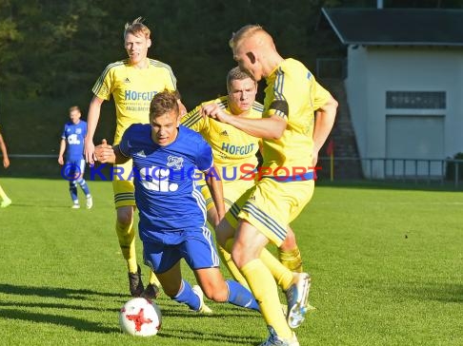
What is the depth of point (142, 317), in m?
12.347
